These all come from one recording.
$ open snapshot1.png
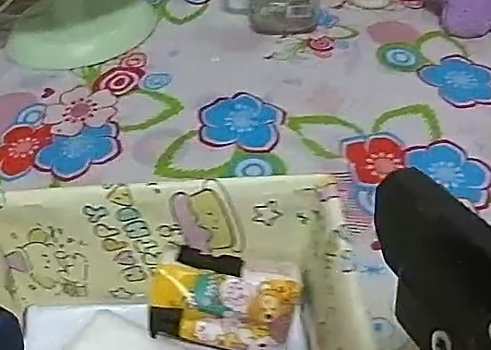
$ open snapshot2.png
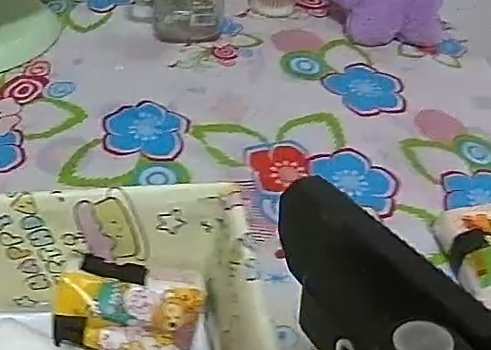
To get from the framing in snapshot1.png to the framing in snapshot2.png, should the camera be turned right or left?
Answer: Right
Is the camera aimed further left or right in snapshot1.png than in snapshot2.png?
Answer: Left
